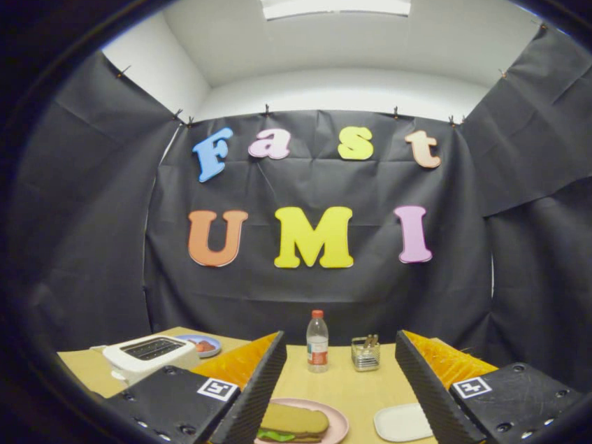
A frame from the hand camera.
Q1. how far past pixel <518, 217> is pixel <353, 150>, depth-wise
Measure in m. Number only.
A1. 0.520

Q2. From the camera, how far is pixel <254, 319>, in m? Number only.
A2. 0.923

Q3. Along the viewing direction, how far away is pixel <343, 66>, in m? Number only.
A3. 1.527

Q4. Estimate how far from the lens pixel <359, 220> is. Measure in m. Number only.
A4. 1.025

